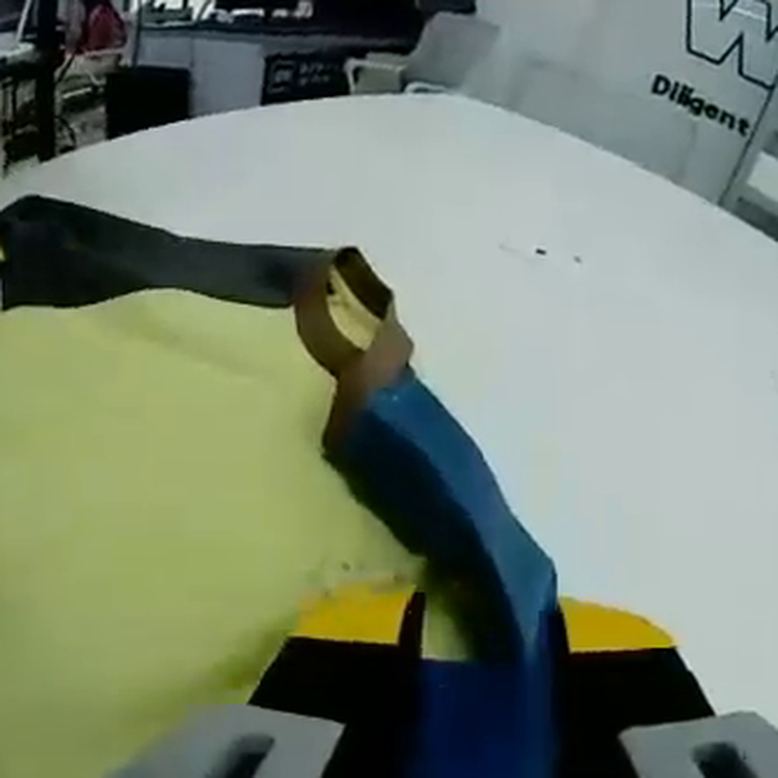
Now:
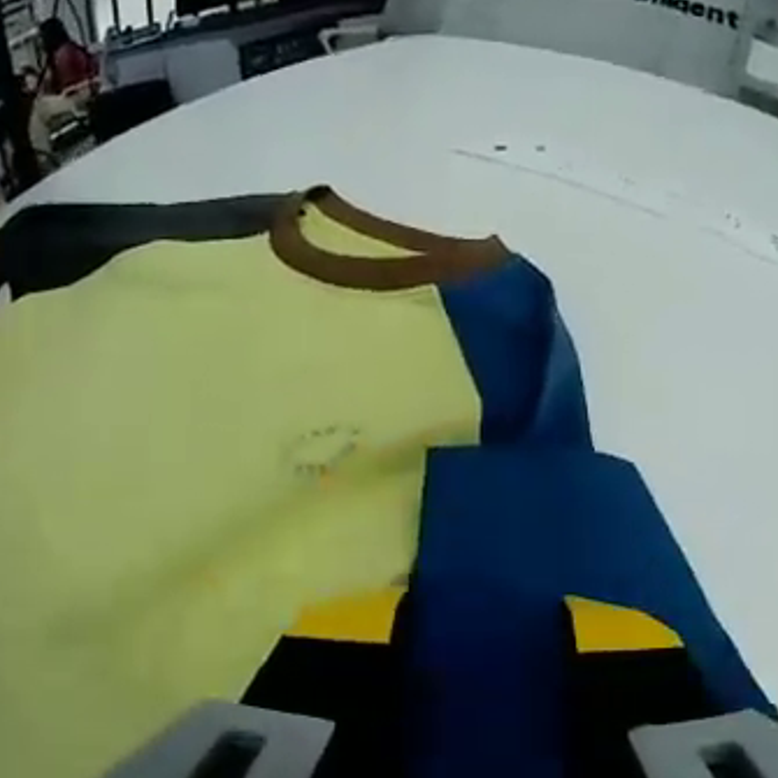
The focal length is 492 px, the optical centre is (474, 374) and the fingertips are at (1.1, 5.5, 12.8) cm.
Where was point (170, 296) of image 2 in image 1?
[176, 352]
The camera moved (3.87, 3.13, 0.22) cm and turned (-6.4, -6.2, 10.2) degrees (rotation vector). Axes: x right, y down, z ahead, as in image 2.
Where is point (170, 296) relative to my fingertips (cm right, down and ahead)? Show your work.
Match in image 1: (176, 352)
Lens distortion: too large to triangulate
Depth by eye ≈ 21.9 cm
Right of the camera ≈ -15.9 cm
Down from the camera ≈ -4.1 cm
Offset = (right, down, depth) - fingertips = (-15.9, -4.1, 21.9) - (1.1, 5.5, 12.8) = (-17.0, -9.6, 9.1) cm
Between the fingers? no
